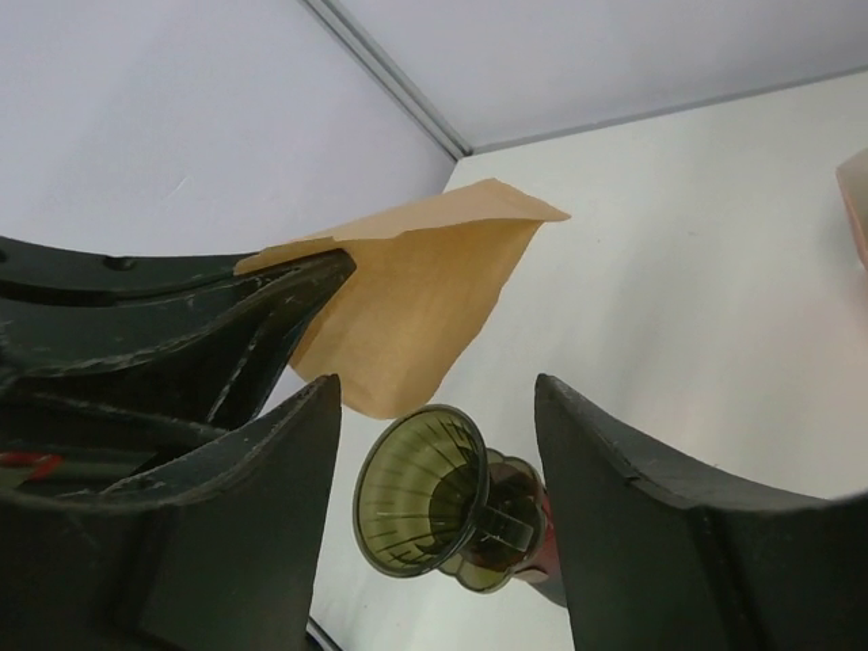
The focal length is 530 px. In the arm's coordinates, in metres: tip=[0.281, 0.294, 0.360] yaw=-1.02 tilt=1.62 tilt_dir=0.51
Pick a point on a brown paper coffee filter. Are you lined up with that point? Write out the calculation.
Brown paper coffee filter: at (402, 281)
Going straight down, the gripper lands at: (784, 623)
Error right in the image ≈ -0.019 m
Error up in the image ≈ 0.060 m
Image right, in the arm's axes = (cos(yaw), sin(yaw)) = (cos(-1.02), sin(-1.02)) = (0.523, -0.852)
Image up, in the arm's axes = (-sin(yaw), cos(yaw)) = (0.852, 0.523)
Move = error right × image right + error up × image up = -0.019 × (0.523, -0.852) + 0.060 × (0.852, 0.523) = (0.041, 0.048) m
Target = tip + move = (0.281, 0.294) + (0.041, 0.048) = (0.322, 0.342) m
Distance to move = √(0.041² + 0.048²) = 0.063 m
Lined up (within 0.02 m)? 0.063 ≥ 0.02, so no
